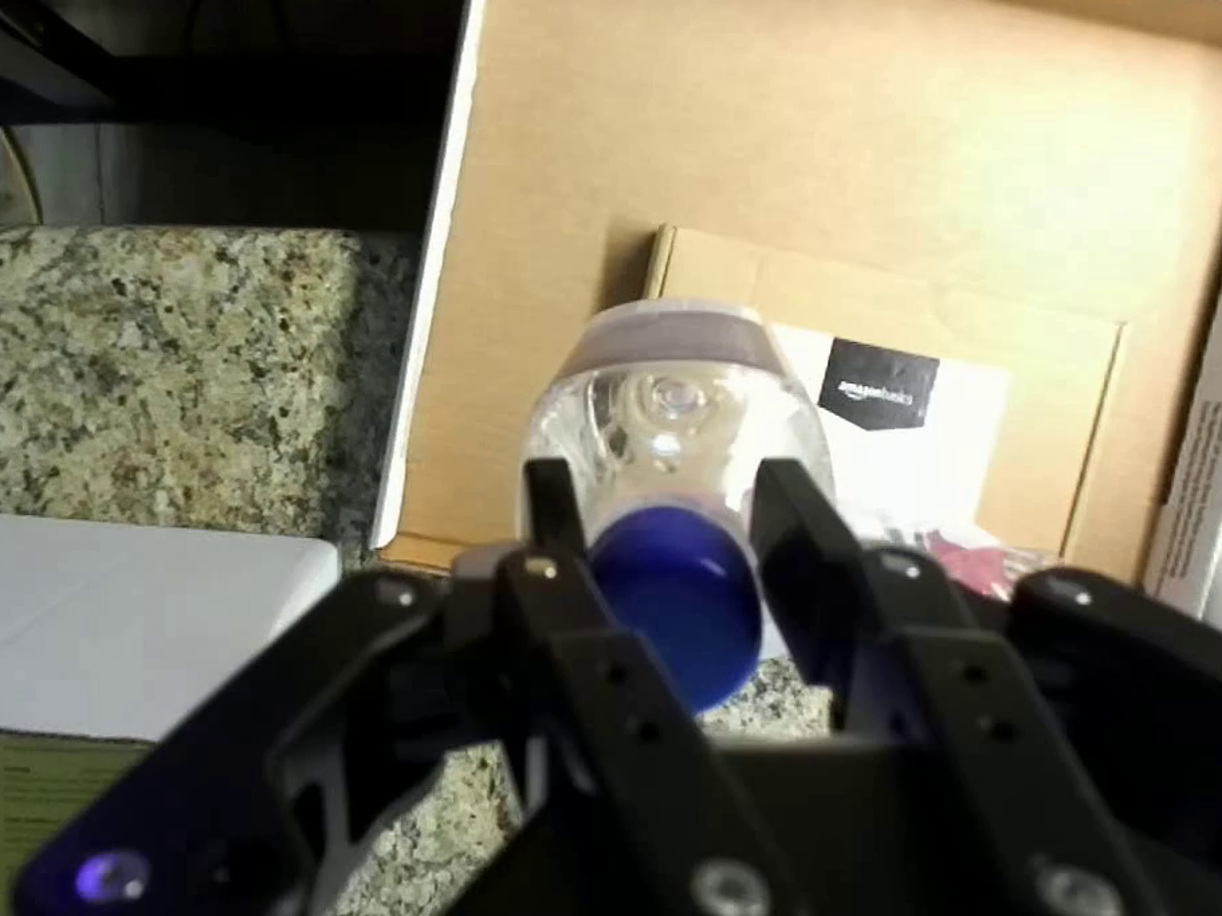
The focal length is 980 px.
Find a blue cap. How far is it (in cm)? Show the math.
Pixel: (668, 565)
Edge pixels: (623, 517), (753, 671)
Apparent size = √((753 − 623)² + (671 − 517)²) = 202 px
Real size ≈ 3.1 cm
Distance from the camera = focal length × real size ÷ apparent size = 980 × 3.1 ÷ 202 = 15.0 cm
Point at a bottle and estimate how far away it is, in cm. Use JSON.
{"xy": [675, 404], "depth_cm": 18.6}
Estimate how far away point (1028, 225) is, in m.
0.496
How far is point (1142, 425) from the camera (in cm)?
51.1
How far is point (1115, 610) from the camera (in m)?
0.116
